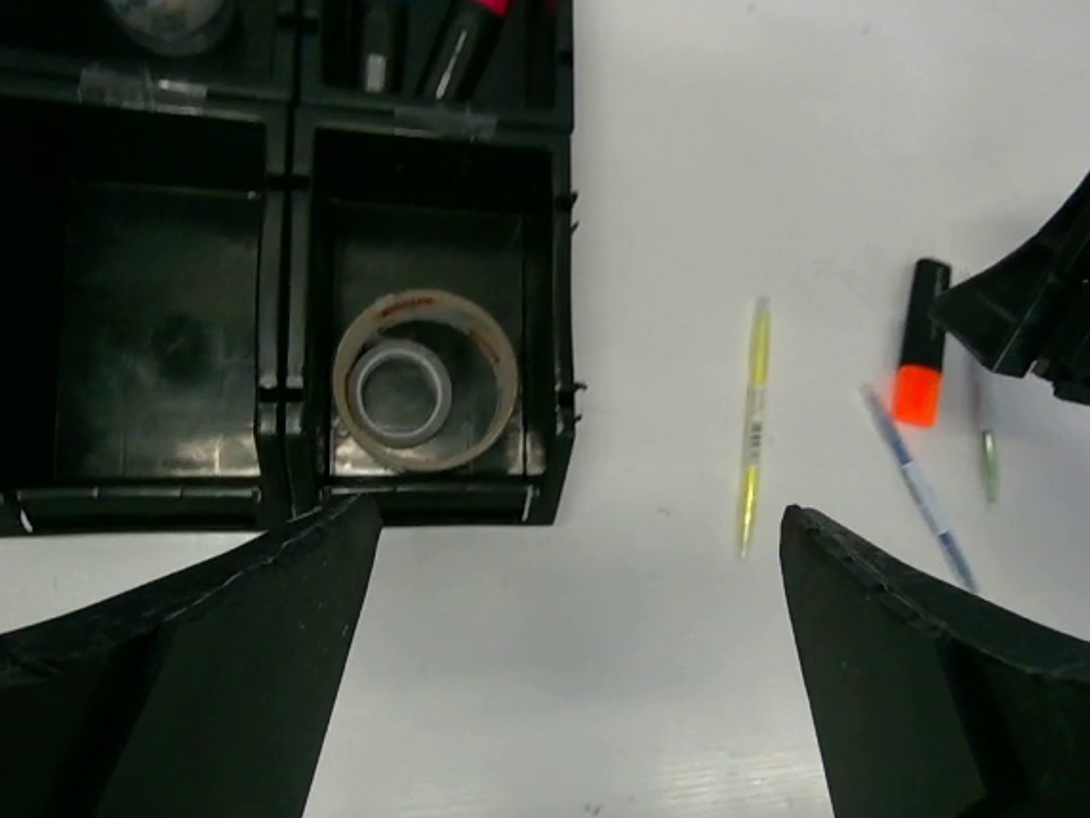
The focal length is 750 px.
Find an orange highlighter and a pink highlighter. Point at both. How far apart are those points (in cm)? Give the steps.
Orange highlighter: pixel (919, 374), depth ~ 44.9 cm
Pink highlighter: pixel (465, 40), depth ~ 40.1 cm
Gap across the image ~ 31.8 cm
Depth gap = 44.9 - 40.1 = 4.8 cm
Total distance = sqrt(gap across the image**2 + depth gap**2) = sqrt(31.8**2 + 4.8**2) = 32.2 cm
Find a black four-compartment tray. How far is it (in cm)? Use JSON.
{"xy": [208, 208], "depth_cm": 36.9}
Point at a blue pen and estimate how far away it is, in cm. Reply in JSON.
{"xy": [928, 504], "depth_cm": 45.4}
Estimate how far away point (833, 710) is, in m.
0.114
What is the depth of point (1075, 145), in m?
0.517
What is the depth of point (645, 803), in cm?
39.8
